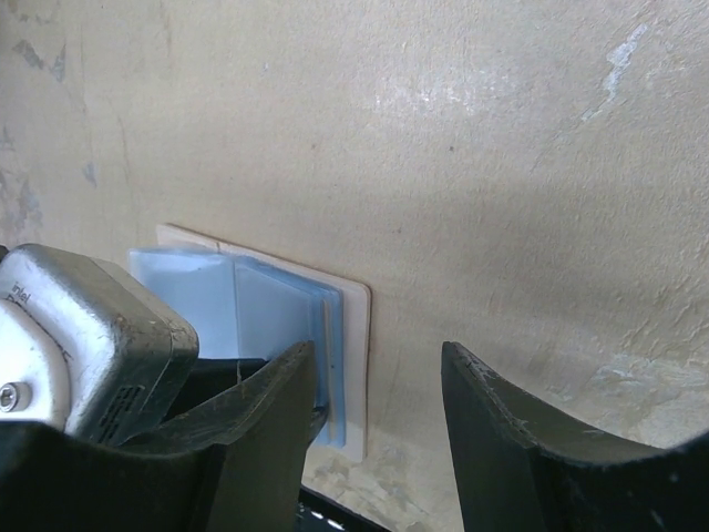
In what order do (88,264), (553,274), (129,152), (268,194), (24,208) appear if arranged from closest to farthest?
(88,264), (553,274), (268,194), (129,152), (24,208)

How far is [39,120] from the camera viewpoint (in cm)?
36.9

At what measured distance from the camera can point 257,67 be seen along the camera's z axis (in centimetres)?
22.8

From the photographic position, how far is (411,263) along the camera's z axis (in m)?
0.206

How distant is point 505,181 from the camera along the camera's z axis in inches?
6.77

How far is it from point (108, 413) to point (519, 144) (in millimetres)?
146

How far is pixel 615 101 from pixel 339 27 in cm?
11.1

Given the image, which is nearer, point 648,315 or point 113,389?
point 113,389

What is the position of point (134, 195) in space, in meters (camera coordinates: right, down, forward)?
(-0.142, -0.045, 0.319)

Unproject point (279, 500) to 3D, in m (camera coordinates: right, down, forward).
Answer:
(-0.015, 0.046, 0.095)

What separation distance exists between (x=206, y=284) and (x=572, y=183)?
208 millimetres

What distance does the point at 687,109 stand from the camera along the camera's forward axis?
0.134 m

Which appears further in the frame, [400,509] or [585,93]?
[400,509]

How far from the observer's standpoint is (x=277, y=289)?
250 millimetres

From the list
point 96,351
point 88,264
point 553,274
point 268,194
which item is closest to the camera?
point 96,351

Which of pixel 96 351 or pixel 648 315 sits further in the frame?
pixel 648 315

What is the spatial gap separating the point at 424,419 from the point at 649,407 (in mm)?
97

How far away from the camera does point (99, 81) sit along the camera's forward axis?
308 millimetres

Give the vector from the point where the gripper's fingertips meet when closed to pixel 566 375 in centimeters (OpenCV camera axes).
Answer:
(7.4, 1.3, 3.0)

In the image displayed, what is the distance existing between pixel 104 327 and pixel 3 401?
2.2 centimetres

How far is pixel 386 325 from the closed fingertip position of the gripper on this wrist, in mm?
76

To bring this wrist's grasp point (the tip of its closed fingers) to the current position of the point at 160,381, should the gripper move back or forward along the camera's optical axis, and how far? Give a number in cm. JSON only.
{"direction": "back", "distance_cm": 4.3}

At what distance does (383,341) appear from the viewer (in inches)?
8.93

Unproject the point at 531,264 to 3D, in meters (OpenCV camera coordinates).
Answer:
(0.065, -0.001, 0.174)

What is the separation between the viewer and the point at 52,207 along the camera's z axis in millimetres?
394

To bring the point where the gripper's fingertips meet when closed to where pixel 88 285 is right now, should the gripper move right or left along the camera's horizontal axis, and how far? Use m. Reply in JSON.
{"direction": "left", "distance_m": 0.061}

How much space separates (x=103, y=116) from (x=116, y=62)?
39 millimetres
